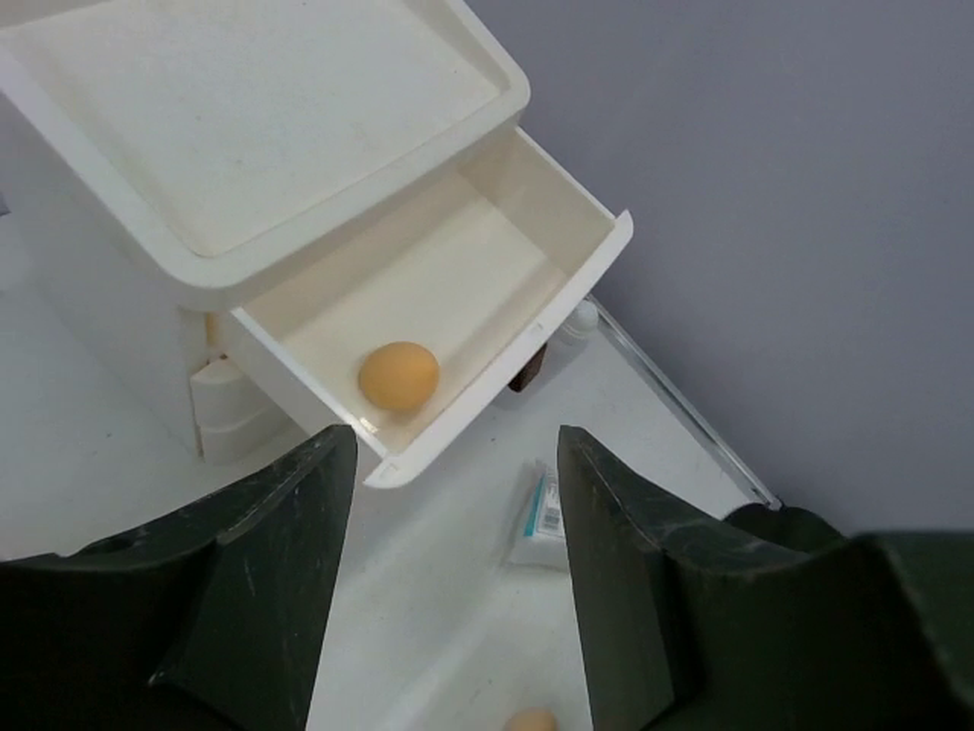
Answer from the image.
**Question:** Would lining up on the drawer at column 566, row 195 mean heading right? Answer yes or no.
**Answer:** yes

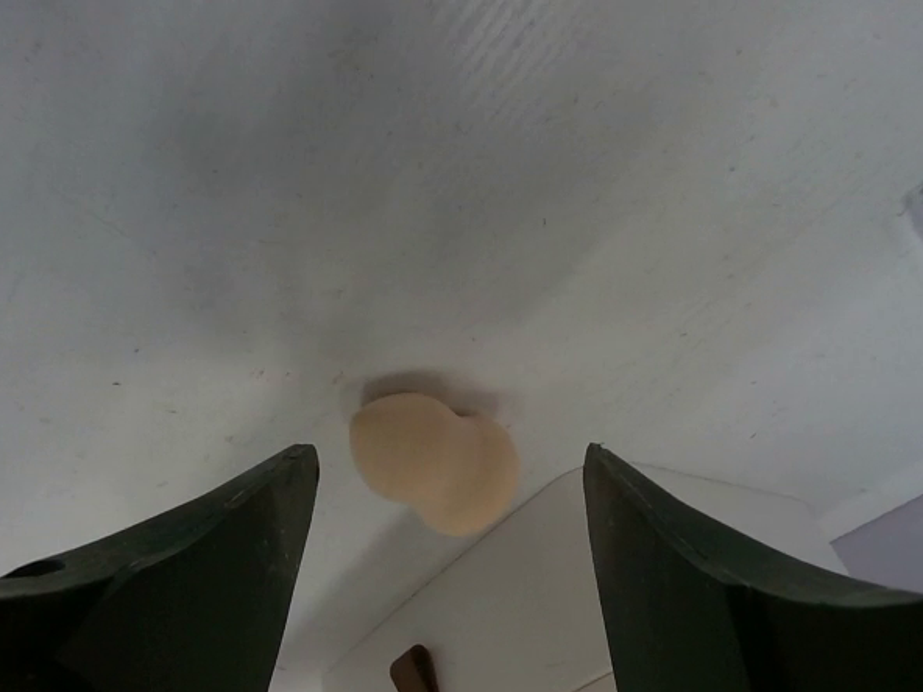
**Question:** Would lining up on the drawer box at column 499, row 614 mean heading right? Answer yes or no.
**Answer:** yes

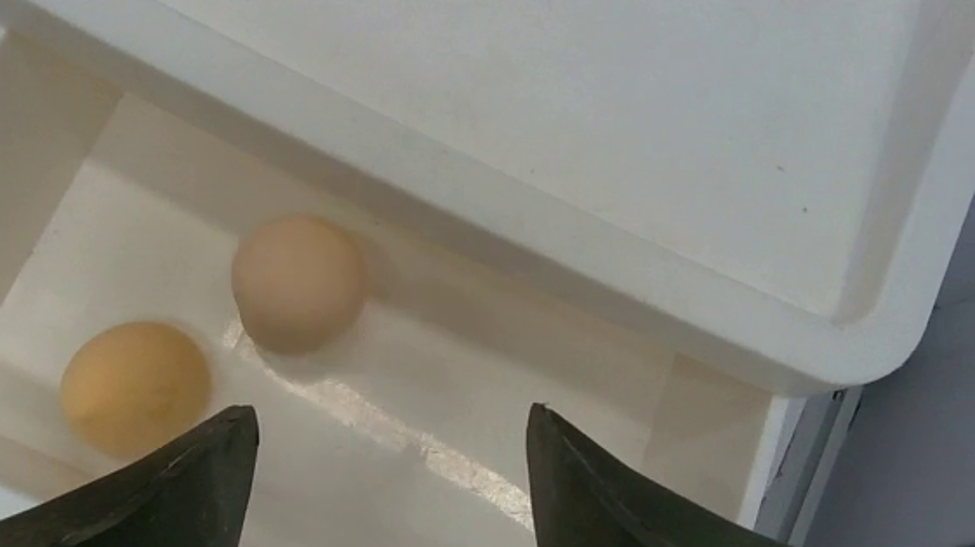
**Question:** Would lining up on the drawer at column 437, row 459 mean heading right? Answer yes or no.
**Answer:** yes

